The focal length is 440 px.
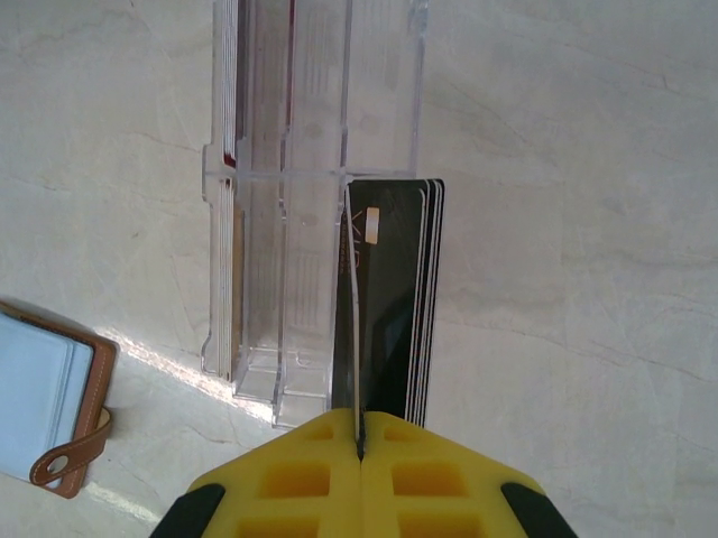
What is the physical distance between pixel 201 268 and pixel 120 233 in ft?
0.166

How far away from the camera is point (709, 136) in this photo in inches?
8.19

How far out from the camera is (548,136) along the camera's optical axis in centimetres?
21.5

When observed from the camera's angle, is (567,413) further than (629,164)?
Yes

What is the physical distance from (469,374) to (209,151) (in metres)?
0.184

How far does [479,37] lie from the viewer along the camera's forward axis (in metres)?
0.212

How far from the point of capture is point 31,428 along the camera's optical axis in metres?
0.260

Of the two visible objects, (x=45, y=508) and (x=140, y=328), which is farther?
(x=45, y=508)

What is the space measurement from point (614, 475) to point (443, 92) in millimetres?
224

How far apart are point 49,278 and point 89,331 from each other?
0.125 feet

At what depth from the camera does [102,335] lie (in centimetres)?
25.7

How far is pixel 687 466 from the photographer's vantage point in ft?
0.764

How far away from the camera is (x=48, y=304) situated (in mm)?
258

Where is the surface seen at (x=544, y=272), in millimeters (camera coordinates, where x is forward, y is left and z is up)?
(225, -98, -1)

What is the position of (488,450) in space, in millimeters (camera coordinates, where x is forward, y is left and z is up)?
(243, -75, -100)

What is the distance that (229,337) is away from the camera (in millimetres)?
197

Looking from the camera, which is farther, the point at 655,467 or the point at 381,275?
the point at 655,467
